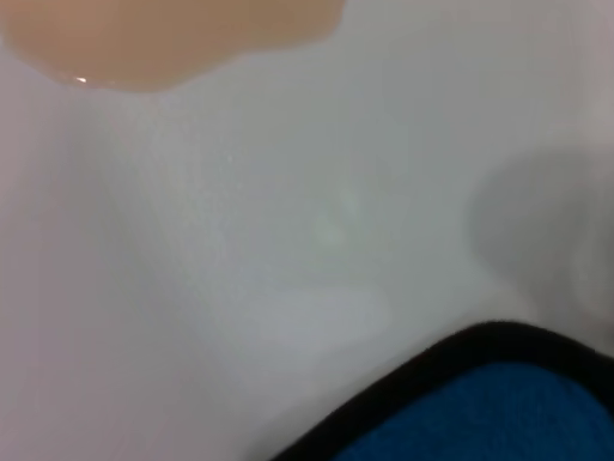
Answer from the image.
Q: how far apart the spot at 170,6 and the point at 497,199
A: around 0.099 m
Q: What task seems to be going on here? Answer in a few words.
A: Probably wiping up a spill
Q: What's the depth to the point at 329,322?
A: around 0.193 m
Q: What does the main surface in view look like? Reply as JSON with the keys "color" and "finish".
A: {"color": "whitish grey", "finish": "smooth and slightly shiny"}
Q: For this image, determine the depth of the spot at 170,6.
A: around 0.190 m
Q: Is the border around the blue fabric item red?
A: No, the border around the blue fabric item is black.
